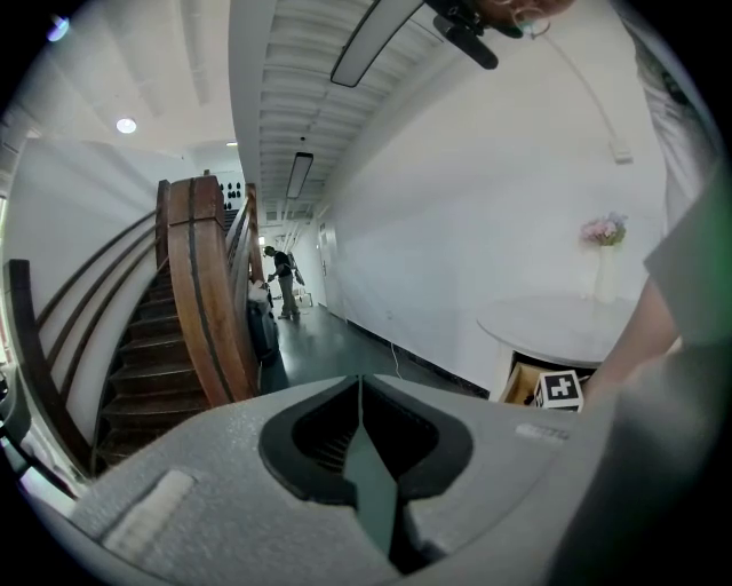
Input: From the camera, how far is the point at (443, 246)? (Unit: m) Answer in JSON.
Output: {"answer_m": 1.108}
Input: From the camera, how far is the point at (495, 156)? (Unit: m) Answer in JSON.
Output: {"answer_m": 0.649}
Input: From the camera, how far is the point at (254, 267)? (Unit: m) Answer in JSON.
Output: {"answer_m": 2.194}
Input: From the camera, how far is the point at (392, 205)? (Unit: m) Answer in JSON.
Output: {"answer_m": 1.473}
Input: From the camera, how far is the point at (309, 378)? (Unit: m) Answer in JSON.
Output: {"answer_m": 1.494}
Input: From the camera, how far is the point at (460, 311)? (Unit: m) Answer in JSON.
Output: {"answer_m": 1.074}
